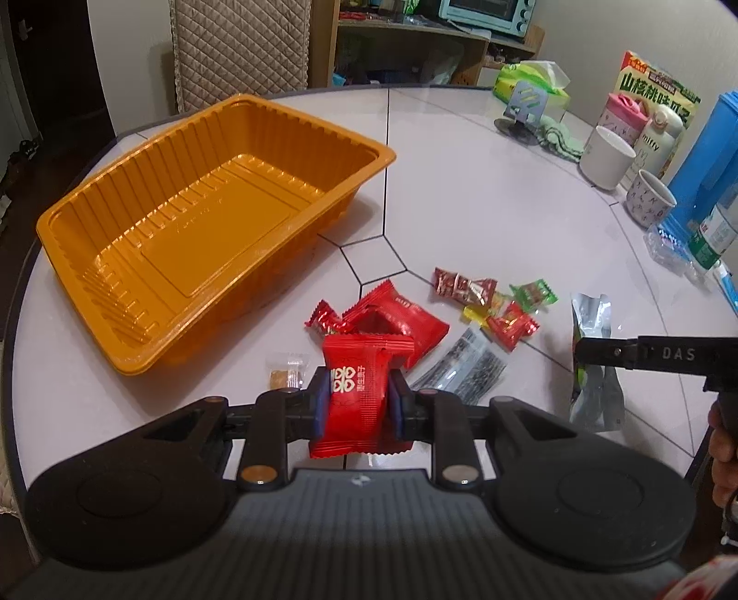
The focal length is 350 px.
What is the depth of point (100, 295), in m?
0.207
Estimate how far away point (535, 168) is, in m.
0.451
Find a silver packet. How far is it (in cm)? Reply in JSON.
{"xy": [598, 403], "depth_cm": 17.9}
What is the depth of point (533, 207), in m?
0.388
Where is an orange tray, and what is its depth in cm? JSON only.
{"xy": [203, 211], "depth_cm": 31.2}
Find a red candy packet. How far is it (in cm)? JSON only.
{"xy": [383, 311], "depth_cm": 23.8}
